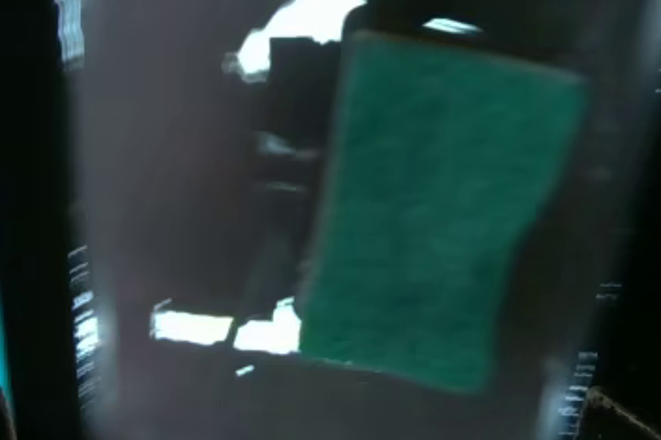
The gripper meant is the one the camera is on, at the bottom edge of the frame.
<question>which way to nudge the arm for the green sponge at <459, 117>, left or right</question>
<answer>Right</answer>
<question>How far ahead of the fingertips is the green sponge at <459, 117>, measured along the gripper's pointing direction?</question>
<answer>0.097 m</answer>
<question>How much higher or lower than the tool line is the green sponge at <459, 117>, as seen by the wrist camera?</question>
<answer>Up: 0.019 m</answer>
